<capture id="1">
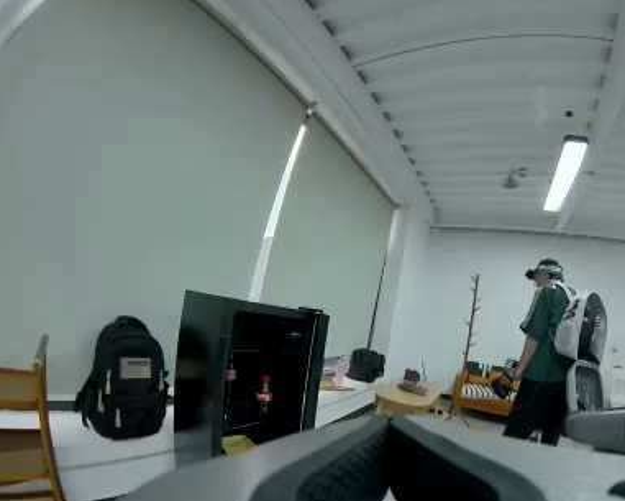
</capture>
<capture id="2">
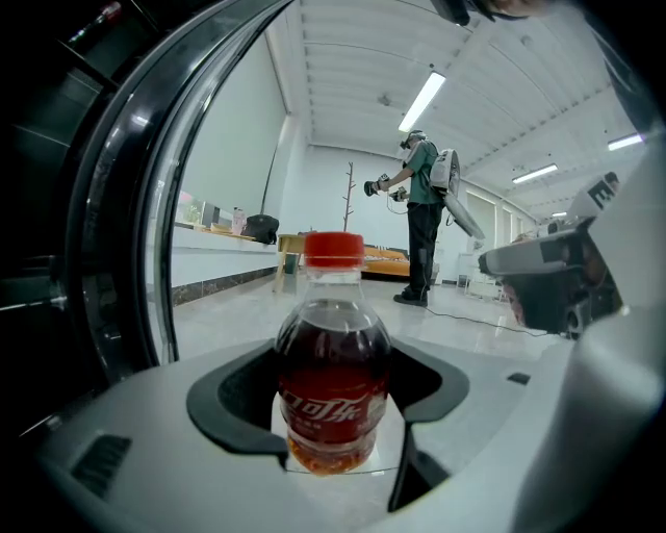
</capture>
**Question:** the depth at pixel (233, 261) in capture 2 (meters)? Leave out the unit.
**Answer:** 1.09

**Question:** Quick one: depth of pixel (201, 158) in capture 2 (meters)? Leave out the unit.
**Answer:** 0.75

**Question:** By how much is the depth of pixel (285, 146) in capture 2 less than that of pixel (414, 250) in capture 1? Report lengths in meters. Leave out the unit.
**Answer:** 1.18

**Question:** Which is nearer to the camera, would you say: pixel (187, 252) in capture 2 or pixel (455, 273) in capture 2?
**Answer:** pixel (187, 252) in capture 2

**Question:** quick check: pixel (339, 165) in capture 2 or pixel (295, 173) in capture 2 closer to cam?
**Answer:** pixel (295, 173) in capture 2

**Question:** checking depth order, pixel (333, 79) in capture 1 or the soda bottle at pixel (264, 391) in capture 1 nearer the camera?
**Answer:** soda bottle at pixel (264, 391) in capture 1

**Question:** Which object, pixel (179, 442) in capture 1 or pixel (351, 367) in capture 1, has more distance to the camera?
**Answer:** pixel (351, 367) in capture 1

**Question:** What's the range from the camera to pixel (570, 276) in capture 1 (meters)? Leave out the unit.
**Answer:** 2.15

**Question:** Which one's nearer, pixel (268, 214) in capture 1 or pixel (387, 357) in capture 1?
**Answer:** pixel (268, 214) in capture 1

